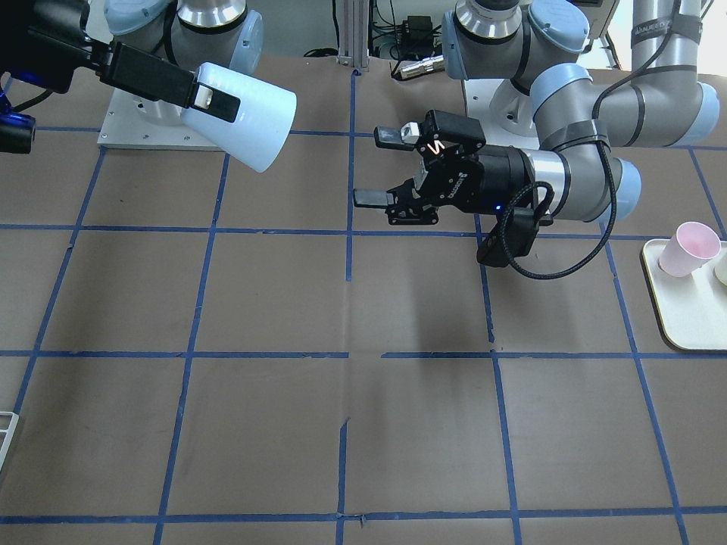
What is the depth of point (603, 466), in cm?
78.4
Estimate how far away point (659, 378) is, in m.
0.860
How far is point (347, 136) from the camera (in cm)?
108.7
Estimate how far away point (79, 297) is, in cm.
88.2
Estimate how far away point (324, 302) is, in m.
0.902
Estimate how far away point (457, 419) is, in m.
0.807
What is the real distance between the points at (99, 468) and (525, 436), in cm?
62.1
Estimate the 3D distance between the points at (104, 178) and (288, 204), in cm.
35.6
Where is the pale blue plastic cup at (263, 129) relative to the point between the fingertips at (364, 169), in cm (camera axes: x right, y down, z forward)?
-8.8, -2.3, -6.5
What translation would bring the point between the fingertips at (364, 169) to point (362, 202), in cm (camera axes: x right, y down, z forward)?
-0.4, 2.9, 3.4
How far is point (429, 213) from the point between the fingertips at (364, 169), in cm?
10.8
